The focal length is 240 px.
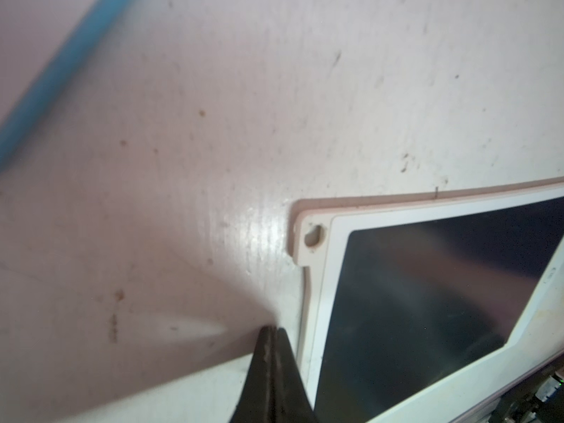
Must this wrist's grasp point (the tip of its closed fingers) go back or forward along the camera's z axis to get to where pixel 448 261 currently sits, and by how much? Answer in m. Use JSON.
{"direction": "forward", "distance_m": 0.035}

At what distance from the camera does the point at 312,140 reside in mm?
73

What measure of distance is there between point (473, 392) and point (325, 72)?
1.104 feet

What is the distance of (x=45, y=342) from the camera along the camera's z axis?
0.060 metres

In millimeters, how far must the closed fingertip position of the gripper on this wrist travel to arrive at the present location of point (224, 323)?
22

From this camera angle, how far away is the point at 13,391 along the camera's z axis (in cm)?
6.1

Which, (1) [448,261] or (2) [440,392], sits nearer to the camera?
(1) [448,261]

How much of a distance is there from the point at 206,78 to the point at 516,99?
132 mm

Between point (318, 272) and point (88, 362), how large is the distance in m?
0.079

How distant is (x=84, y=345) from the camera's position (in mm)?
65

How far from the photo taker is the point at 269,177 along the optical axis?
0.071m

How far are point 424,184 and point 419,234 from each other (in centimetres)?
2.3

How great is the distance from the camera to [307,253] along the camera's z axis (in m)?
0.087

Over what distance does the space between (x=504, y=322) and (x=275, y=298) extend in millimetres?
225

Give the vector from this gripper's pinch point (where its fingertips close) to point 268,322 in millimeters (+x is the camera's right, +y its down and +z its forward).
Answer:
(0, -8, -2)

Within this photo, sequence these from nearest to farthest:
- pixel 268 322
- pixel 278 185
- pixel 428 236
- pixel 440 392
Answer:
pixel 278 185 → pixel 268 322 → pixel 428 236 → pixel 440 392

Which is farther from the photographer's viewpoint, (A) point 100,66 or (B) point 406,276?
(B) point 406,276

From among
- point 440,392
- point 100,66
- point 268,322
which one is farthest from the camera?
point 440,392

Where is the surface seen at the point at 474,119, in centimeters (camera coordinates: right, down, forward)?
(7.8, -3.5, 10.1)

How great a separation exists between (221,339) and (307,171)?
65mm

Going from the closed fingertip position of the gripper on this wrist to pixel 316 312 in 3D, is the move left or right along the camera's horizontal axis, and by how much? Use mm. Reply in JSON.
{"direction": "right", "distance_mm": 20}

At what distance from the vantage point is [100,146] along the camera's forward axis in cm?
5.1

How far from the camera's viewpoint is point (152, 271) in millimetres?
66

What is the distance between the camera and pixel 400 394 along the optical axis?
17.3 cm

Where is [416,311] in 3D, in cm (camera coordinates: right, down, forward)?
(7.4, 5.2, 13.7)

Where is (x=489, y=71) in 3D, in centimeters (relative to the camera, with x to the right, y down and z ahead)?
(7.9, -5.0, 9.4)

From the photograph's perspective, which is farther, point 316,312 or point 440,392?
point 440,392
